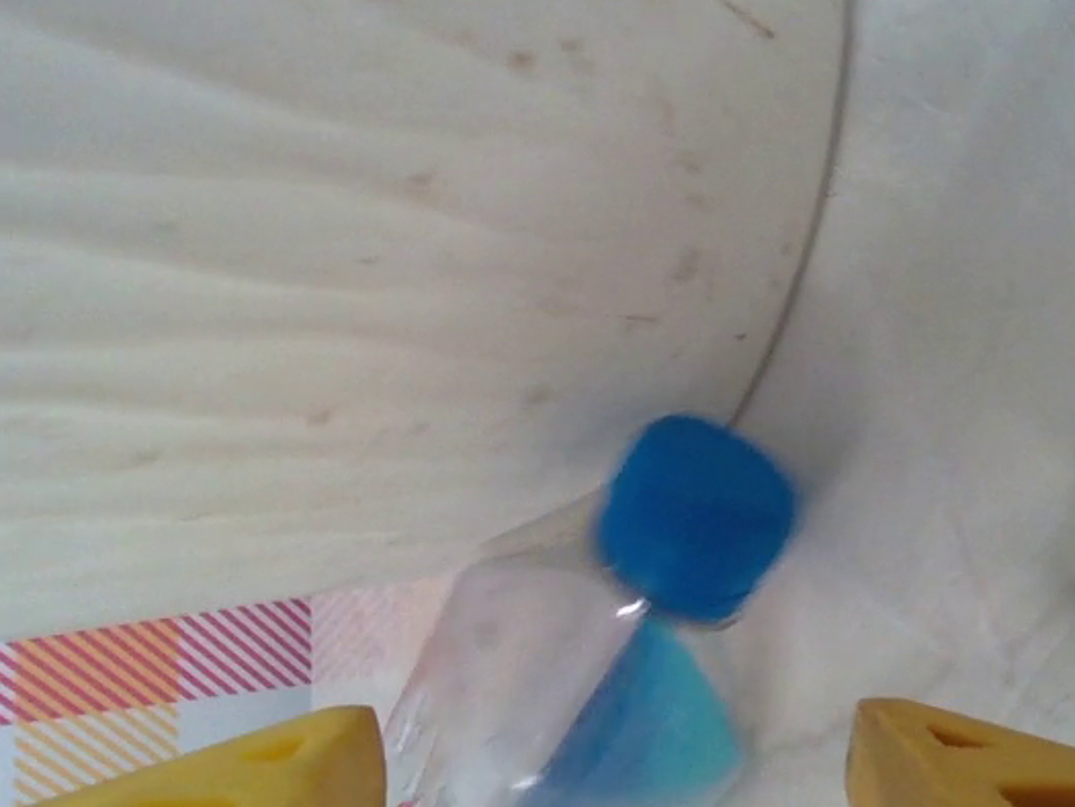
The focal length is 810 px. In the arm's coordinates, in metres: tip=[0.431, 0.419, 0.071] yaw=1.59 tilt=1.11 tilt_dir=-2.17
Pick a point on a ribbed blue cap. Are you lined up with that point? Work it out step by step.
Ribbed blue cap: at (699, 513)
Spot straight below the gripper: (937, 687)
Gap right in the image: about -0.017 m
Gap up in the image: about 0.027 m
Image right, in the arm's axes = (cos(yaw), sin(yaw)) = (cos(1.59), sin(1.59)) = (-0.019, 1.000)
Image up, in the arm's axes = (-sin(yaw), cos(yaw)) = (-1.000, -0.019)
Move = gap right * image right + gap up * image up = -0.017 * (-0.019, 1.000) + 0.027 * (-1.000, -0.019) = (-0.027, -0.018) m
New position = tip + move = (0.431, 0.419) + (-0.027, -0.018) = (0.404, 0.401) m
Length of the move = sqrt((-0.027)^2 + (-0.018)^2) = 0.032 m
Lined up (within 0.02 m)? 0.032 >= 0.02, so no
